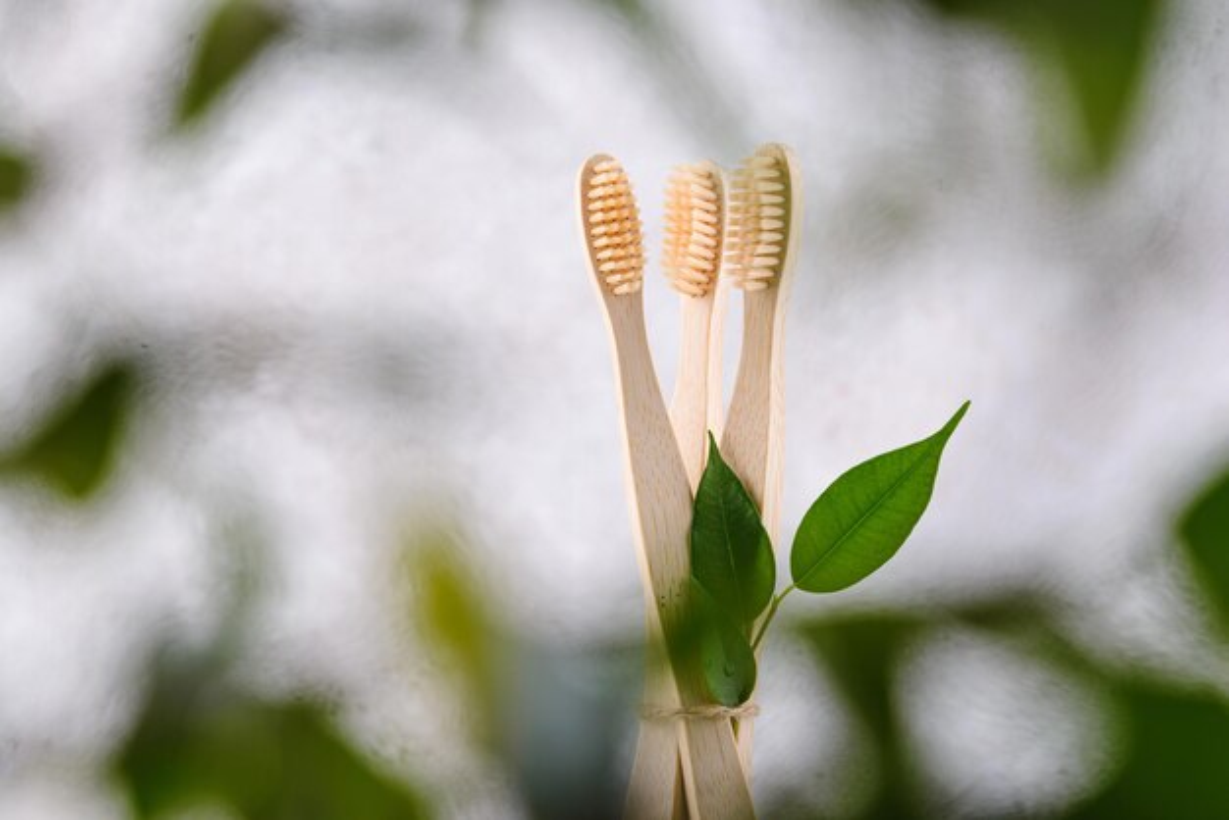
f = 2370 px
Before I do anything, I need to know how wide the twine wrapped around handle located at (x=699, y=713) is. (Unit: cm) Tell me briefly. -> Somewhere near 0.3 cm.
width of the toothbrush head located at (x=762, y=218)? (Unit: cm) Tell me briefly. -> Approximately 1.3 cm.
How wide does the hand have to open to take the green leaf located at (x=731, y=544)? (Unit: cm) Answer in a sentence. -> I'd put it at 1.5 cm.
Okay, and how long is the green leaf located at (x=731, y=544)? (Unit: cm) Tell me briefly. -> Around 4.1 cm, longest side.
